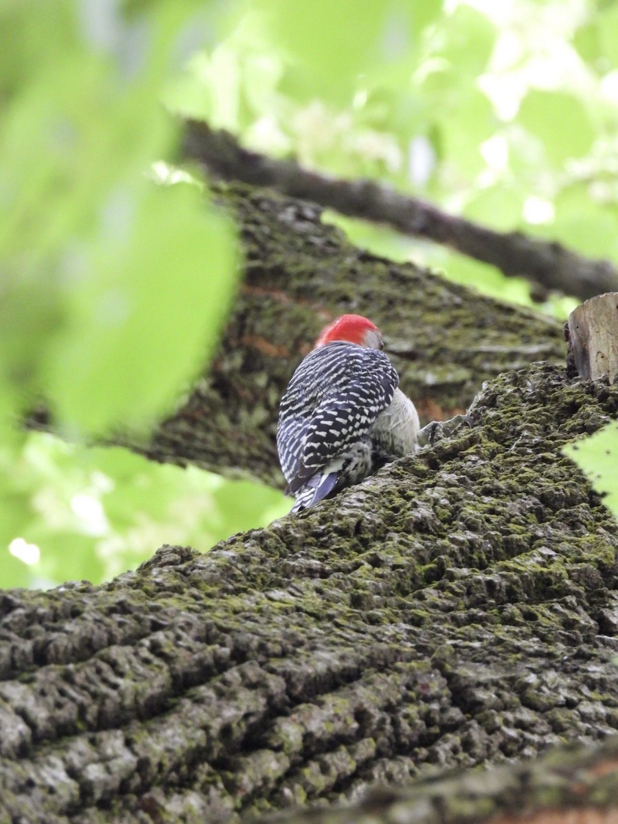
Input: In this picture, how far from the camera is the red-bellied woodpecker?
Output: It's 4.2 feet away.
